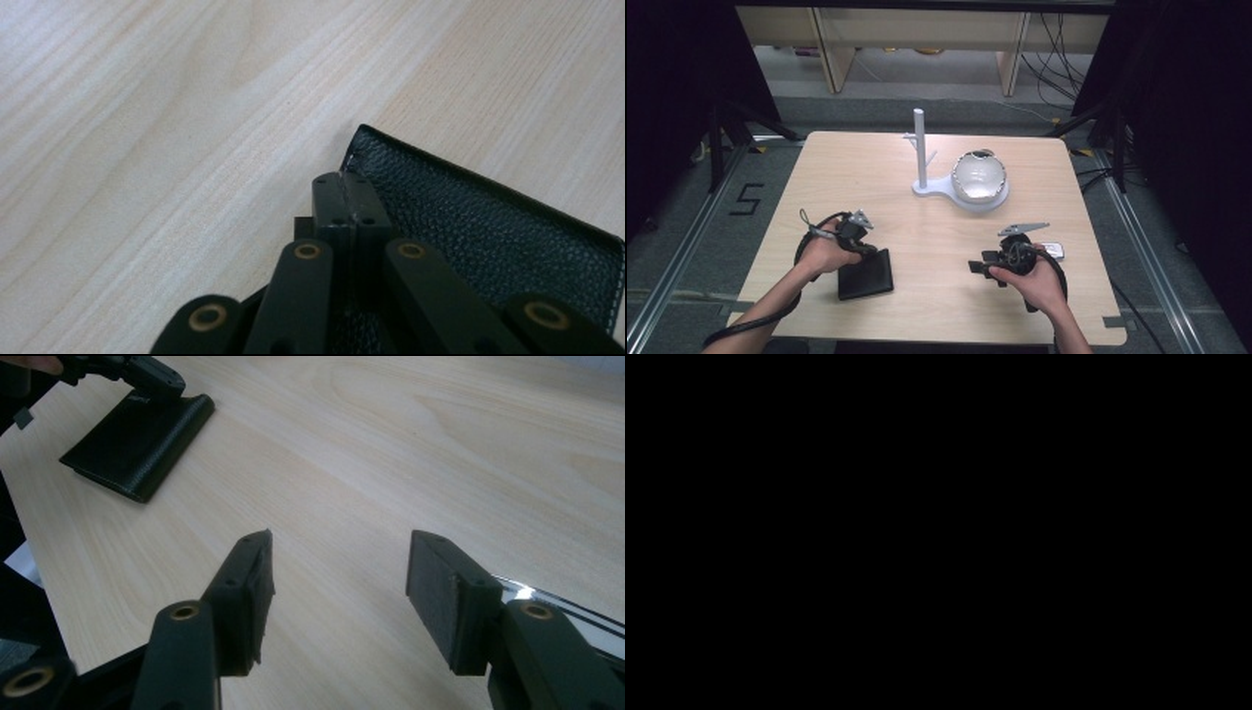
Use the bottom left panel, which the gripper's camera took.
Input: Measure the wallet at column 141, row 444 to the surface at column 381, row 559, straight line. Roughly is fine.
Output: 21 cm
Input: Measure the surface at column 396, row 371 to the surface at column 180, row 477, straight line. Roughly is fine.
Output: 17 cm
Input: Measure the surface at column 310, row 382 to the surface at column 295, row 659, straight line. Roughly is fine.
Output: 19 cm
Input: Measure the surface at column 57, row 523 to the surface at column 224, row 546, straight line. Roughly is fine.
Output: 18 cm
Input: How far does the surface at column 295, row 659 lie from the point of view of this shot? Roughly is fine.
Output: 15 cm
Input: camera to the wallet at column 141, row 444 distance pls
Roughly is fine.
Output: 25 cm
